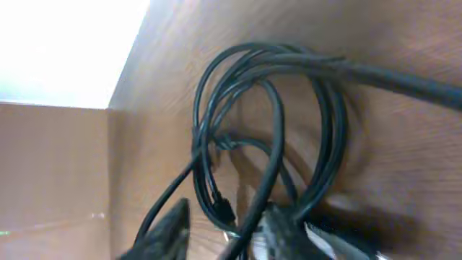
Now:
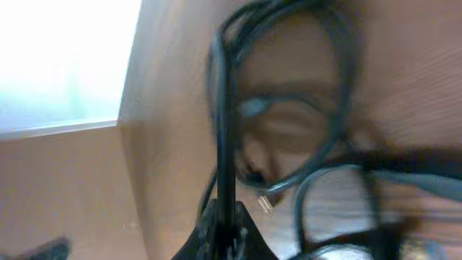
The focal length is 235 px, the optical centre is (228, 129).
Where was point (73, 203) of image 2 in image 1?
[45, 183]
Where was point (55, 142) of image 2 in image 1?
[38, 119]
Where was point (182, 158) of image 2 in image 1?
[161, 162]
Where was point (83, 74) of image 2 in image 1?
[80, 59]
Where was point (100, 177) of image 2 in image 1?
[78, 161]
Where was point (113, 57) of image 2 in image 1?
[113, 49]
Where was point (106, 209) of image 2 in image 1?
[77, 195]
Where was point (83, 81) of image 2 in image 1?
[79, 65]
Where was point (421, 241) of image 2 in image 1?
out of view
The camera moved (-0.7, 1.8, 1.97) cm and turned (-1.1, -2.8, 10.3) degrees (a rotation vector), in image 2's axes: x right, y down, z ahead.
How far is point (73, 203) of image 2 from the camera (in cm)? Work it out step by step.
In image 1: (45, 183)
Lens distortion: small
With the camera's turn undone = (45, 183) rotated by (1.1, 2.8, -10.3) degrees = (75, 206)
Disparity in y = 206 - 203 = 3 px, too small to triangulate
Depth ≈ 78.1 cm
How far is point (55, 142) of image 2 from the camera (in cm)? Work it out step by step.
In image 1: (38, 119)
Lens distortion: small
With the camera's turn undone = (38, 119) rotated by (1.1, 2.8, -10.3) degrees = (57, 147)
Disparity in y = 147 - 142 = 5 px, too small to triangulate
Depth ≈ 81.3 cm
